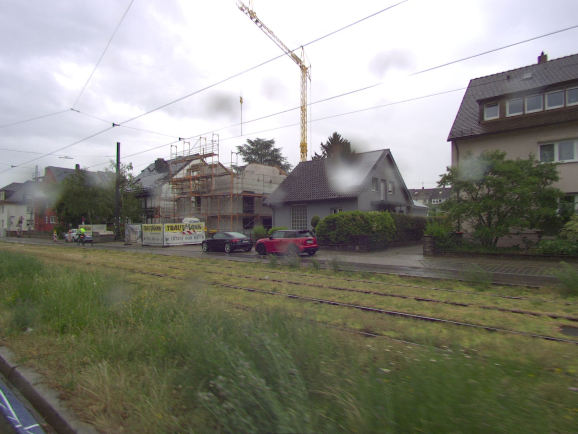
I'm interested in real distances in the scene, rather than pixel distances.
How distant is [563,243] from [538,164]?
4.52m

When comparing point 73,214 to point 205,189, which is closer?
point 205,189

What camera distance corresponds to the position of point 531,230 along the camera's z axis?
65.3 feet

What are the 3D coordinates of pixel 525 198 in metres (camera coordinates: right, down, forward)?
(13.15, -1.02, 20.12)

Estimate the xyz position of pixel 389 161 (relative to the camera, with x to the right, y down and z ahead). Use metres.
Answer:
(8.80, -4.69, 31.42)

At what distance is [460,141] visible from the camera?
22.4m

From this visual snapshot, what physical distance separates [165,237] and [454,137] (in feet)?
73.6

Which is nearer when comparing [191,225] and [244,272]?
[244,272]

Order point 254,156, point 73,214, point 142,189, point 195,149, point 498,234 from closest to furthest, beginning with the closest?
point 498,234, point 195,149, point 142,189, point 73,214, point 254,156

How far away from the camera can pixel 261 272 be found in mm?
12564

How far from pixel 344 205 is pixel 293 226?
5525 mm

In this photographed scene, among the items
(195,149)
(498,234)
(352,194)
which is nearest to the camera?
(498,234)

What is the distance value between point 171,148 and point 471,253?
112 feet

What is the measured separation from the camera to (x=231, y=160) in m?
35.4

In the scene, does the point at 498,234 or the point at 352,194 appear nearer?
the point at 498,234

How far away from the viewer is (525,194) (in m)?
16.3

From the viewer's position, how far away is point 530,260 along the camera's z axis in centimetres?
1571

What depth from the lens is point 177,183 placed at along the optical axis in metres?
42.0

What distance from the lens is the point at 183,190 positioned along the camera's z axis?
42.8m

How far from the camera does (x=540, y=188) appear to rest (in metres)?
17.6

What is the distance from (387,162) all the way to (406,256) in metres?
14.9

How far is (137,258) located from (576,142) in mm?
23616

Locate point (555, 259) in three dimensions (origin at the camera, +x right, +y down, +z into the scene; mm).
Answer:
(11257, 1745, 15290)
